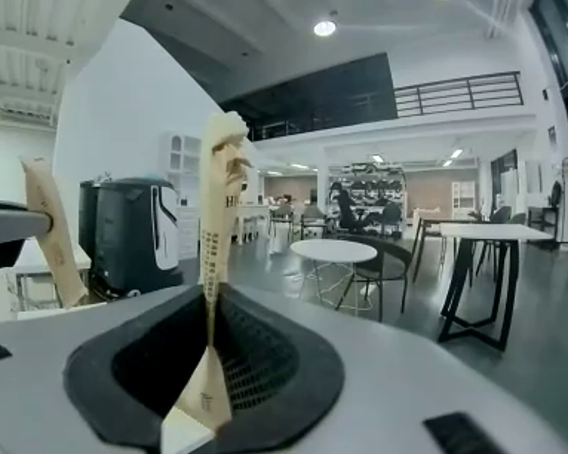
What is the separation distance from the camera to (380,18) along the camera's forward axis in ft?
14.986

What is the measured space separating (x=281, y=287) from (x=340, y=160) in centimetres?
536.0

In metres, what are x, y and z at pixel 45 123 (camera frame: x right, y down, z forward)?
(-4.955, -1.987, 2.606)

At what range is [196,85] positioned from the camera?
3.313m

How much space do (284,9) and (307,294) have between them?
23.107 feet

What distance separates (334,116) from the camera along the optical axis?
650.5cm

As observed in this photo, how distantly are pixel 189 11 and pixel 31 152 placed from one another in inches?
220.15

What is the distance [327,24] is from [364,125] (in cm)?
261.8

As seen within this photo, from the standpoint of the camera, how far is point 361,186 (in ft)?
20.025

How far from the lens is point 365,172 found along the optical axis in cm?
596.7

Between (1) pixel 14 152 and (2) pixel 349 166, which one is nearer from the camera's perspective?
(1) pixel 14 152

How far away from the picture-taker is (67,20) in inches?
32.83

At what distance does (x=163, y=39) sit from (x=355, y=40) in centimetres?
585.7

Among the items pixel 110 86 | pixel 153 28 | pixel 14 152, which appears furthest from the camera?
pixel 153 28

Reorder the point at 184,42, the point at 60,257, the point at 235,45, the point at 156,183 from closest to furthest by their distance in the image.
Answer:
the point at 60,257, the point at 156,183, the point at 184,42, the point at 235,45

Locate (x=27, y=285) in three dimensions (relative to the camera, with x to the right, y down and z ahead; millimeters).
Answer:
(-2201, 714, 1201)

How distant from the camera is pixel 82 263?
104.3 centimetres

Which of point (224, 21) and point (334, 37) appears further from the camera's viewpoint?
point (334, 37)

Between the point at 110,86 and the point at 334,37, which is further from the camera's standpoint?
the point at 334,37

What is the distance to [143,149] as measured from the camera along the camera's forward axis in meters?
2.633

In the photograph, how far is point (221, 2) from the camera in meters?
3.956

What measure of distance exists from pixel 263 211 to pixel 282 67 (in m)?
5.036

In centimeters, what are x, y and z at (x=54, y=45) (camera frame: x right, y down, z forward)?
(-230.9, -184.7, 99.9)
